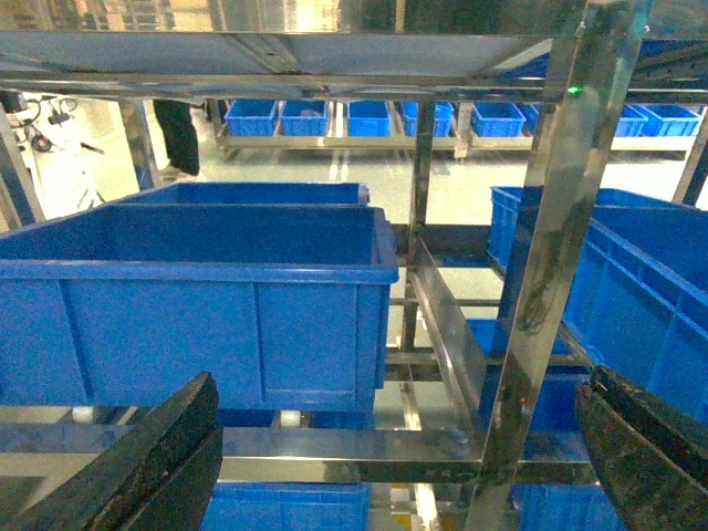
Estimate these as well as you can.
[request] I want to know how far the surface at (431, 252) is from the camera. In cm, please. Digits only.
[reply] 112.0
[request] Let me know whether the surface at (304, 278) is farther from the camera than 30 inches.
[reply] no
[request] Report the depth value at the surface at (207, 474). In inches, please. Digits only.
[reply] 3.7
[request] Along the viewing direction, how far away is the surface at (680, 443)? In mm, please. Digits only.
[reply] 72
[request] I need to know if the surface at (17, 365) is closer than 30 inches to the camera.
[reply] yes
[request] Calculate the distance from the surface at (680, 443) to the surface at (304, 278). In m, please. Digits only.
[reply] 0.353
